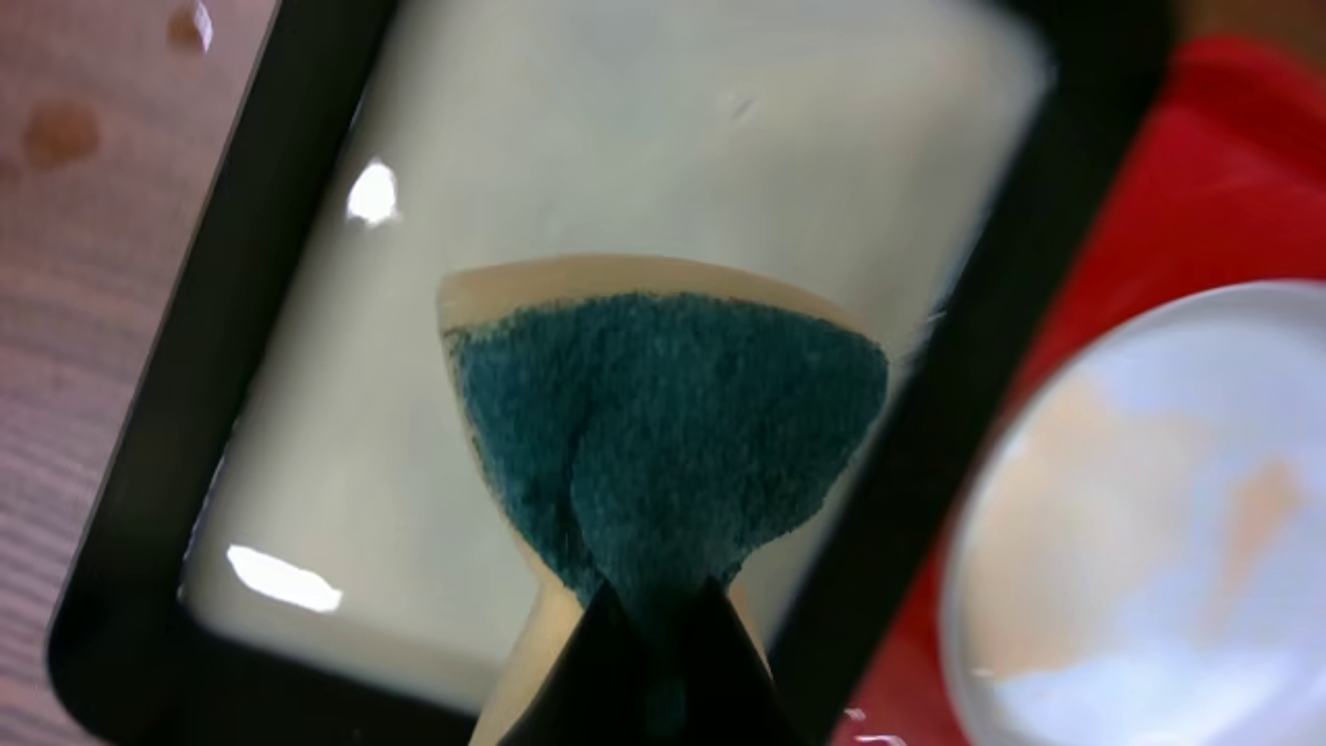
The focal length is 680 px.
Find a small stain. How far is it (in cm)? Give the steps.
Position in the image: (63, 135)
Edge pixels: (62, 100), (62, 164)
Apparent span = 164 - 100 = 64 px
True span ≈ 1.6 cm
Distance = focal length * true span / apparent span = 680 * 1.6 / 64 = 17.0 cm
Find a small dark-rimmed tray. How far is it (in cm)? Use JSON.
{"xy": [158, 684], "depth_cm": 16.9}
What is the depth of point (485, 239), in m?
0.18
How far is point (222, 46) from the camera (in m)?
0.17
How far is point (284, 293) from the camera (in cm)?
18.0
